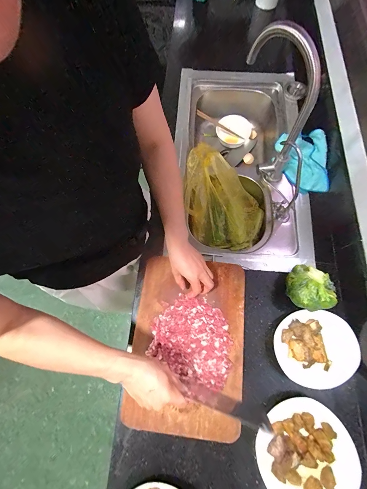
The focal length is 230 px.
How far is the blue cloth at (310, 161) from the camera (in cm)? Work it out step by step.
Opposite edges: (316, 129), (316, 192)
Physical size: about 19.8 cm
Apparent size = 192 - 129 = 63 px
Distance = focal length * physical size / apparent size = 230 * 19.8 / 63 = 72.3 cm
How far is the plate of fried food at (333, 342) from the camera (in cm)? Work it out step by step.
Opposite edges: (273, 349), (360, 349)
Physical size: about 20.7 cm
Apparent size = 360 - 273 = 87 px
Distance = focal length * physical size / apparent size = 230 * 20.7 / 87 = 54.7 cm
